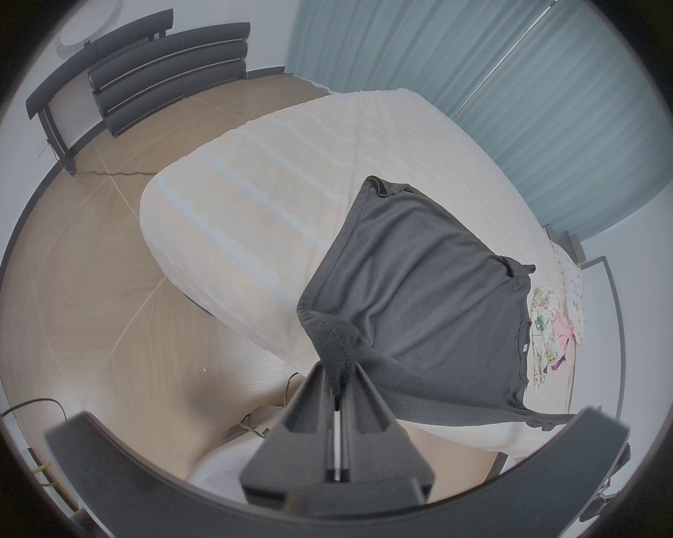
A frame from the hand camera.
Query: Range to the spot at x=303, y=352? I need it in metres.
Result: approx. 0.200 metres
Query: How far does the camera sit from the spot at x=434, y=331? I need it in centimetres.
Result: approx. 23.2 centimetres
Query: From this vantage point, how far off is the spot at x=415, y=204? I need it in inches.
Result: approx. 12.2 inches
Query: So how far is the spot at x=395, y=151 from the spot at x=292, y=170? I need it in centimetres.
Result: approx. 28.7 centimetres
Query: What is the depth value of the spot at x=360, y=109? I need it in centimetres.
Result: approx. 42.0 centimetres
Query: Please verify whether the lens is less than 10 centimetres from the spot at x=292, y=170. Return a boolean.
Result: false
